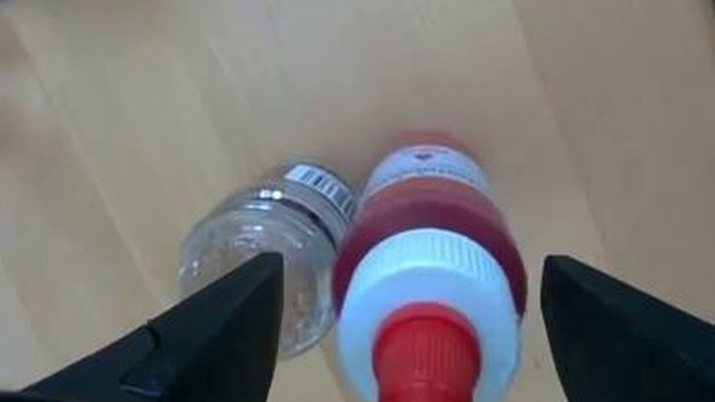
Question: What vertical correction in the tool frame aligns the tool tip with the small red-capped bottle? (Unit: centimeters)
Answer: 1.3 cm up

